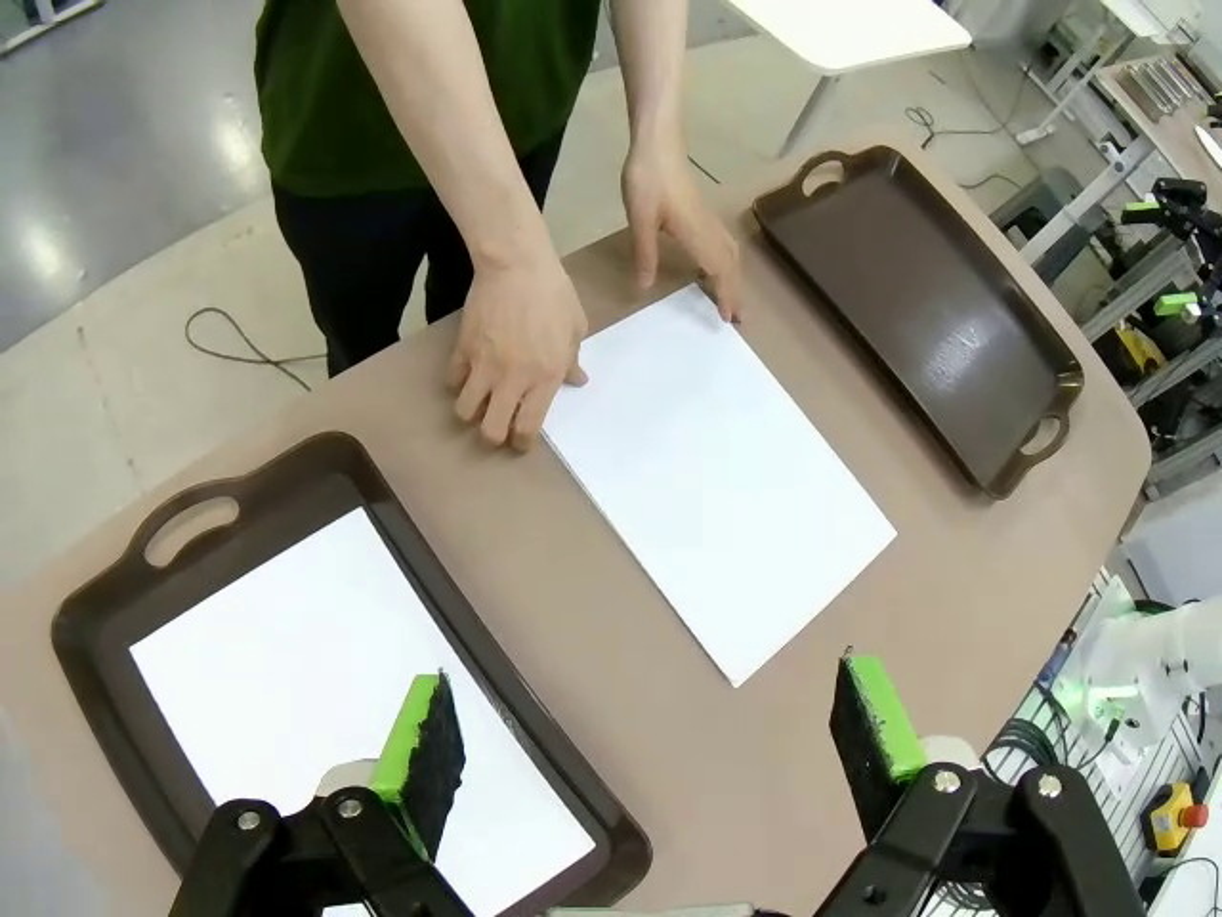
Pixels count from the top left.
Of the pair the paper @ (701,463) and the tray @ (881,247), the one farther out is the tray.
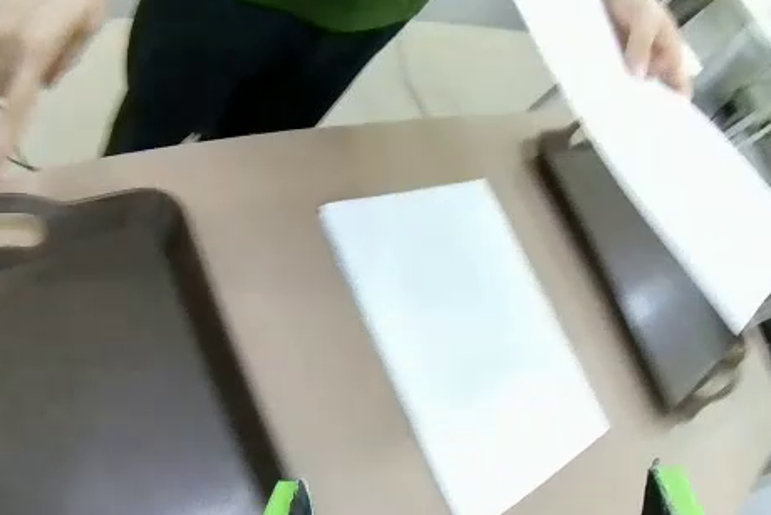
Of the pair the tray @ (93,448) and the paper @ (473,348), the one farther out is the paper.
